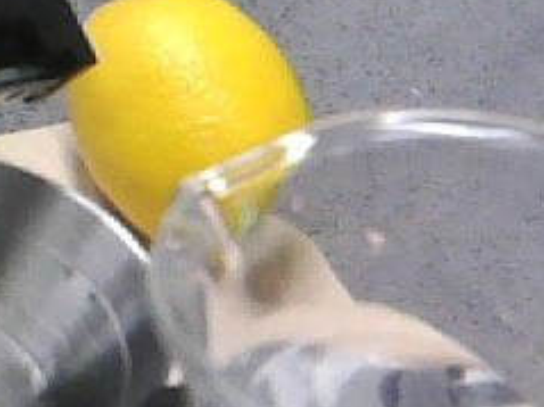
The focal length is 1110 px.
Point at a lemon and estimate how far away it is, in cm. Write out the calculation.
Pixel: (192, 85)
Opposite edges: (81, 153), (257, 25)
Apparent size = √((257 - 81)² + (153 - 25)²) = 218 px
Actual size ≈ 6.0 cm
Depth = focal length × actual size / apparent size = 1110 × 6.0 / 218 = 30.6 cm
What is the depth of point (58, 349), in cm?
16.3
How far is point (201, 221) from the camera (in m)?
0.113
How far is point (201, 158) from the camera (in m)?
0.295
